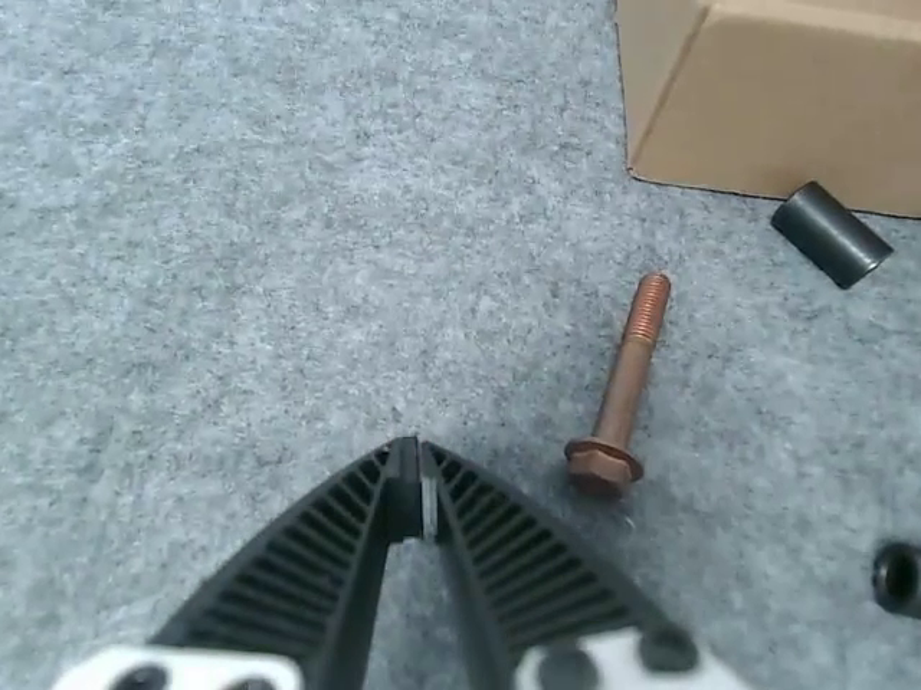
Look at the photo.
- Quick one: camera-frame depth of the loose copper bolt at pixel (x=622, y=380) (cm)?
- about 18.3 centimetres
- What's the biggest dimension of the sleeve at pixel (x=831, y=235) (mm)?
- about 34 millimetres
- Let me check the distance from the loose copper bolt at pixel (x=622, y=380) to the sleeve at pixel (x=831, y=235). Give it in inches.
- about 3.6 inches
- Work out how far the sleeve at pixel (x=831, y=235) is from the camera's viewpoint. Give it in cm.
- about 21.0 centimetres
